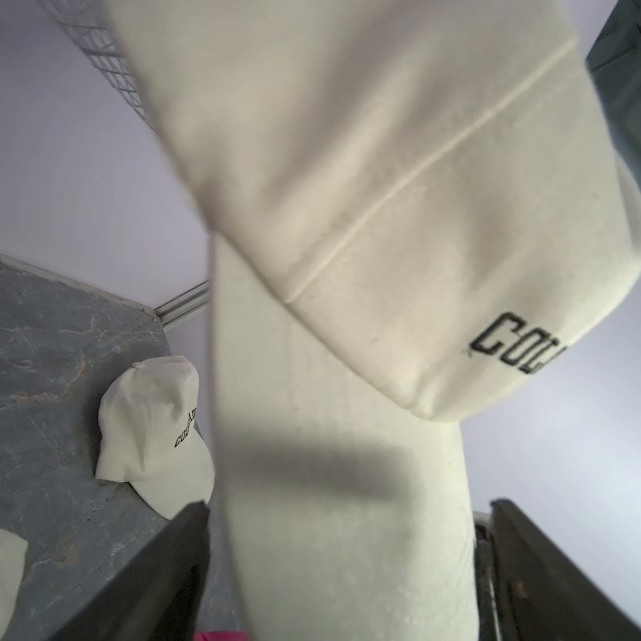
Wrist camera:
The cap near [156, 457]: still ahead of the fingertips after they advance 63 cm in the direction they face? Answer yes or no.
No
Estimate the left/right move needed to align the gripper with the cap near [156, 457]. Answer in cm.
23.0 cm left
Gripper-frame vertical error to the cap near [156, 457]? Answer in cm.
26.4 cm down
